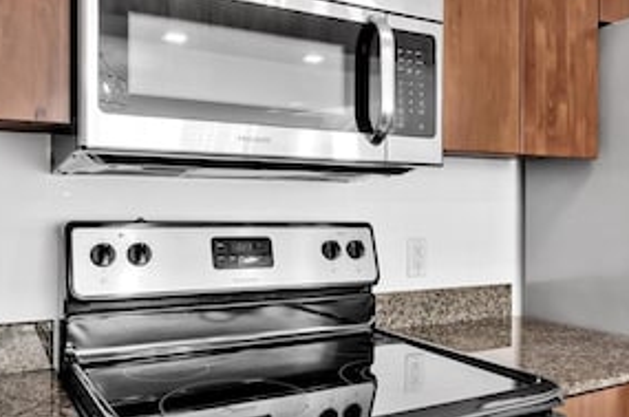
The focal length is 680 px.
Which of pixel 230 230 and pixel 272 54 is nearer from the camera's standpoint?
pixel 272 54

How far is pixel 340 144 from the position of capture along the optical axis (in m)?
1.47

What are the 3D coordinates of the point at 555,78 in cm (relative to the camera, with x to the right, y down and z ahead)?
(68, -37, 193)

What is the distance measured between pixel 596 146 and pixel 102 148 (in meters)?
1.46

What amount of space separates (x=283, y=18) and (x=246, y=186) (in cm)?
51

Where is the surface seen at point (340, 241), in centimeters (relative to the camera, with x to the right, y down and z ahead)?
(7, 9, 186)

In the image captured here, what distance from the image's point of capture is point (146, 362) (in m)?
1.54

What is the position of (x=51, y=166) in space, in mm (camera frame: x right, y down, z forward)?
(-584, -93, 1526)

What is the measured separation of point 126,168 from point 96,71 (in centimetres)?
30

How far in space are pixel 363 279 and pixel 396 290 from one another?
20cm

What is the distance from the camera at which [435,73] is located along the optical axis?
1.61 m

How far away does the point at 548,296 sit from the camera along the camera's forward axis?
7.16ft

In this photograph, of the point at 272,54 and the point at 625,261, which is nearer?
the point at 272,54

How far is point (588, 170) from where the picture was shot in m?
2.06

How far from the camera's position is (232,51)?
53.8 inches

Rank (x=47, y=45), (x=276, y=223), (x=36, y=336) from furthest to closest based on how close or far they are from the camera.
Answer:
(x=276, y=223) > (x=36, y=336) > (x=47, y=45)

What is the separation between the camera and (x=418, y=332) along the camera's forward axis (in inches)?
79.2

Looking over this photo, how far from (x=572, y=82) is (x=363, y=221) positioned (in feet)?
2.39

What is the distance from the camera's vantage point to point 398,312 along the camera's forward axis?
2.01 metres

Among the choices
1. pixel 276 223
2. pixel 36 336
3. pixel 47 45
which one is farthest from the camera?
pixel 276 223

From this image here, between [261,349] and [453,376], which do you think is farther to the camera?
[261,349]

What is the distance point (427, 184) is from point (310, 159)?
0.74 m

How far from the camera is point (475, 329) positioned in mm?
2046
